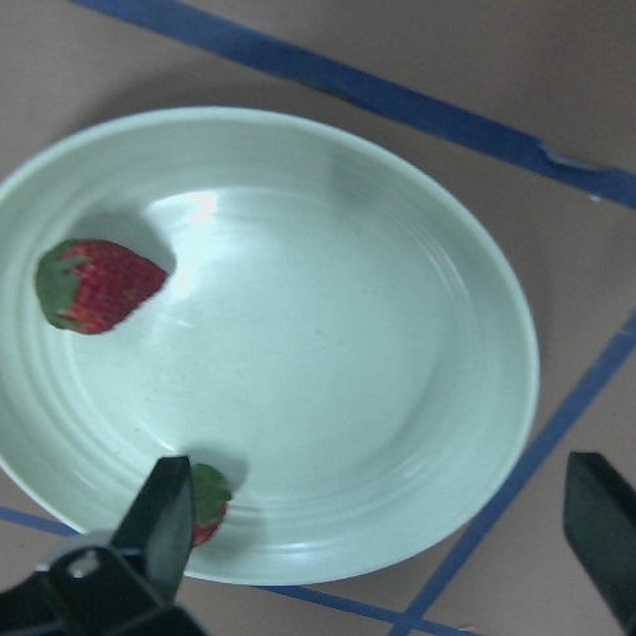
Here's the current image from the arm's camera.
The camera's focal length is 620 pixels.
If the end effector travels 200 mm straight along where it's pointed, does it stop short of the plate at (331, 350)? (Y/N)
N
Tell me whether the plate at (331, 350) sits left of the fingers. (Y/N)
Y
